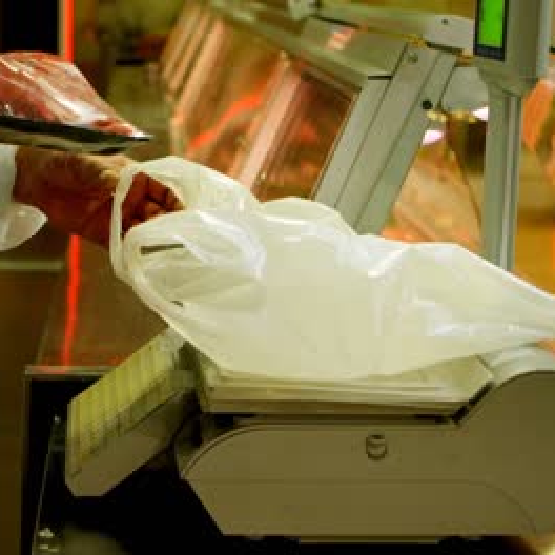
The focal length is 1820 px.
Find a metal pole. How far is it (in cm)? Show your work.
Position in the image: (501, 175)
Endpoints: (499, 265), (505, 89)
Size in the image = √((505 − 499)² + (265 − 89)²) = 176 px
True size ≈ 14.3 cm
Distance from the camera = focal length × true size / size in the image = 1820 × 14.3 / 176 = 147.9 cm
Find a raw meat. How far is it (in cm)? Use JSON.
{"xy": [11, 87], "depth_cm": 138.3}
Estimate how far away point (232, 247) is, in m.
1.343
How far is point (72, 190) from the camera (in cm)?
168.2
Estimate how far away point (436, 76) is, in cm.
169.9
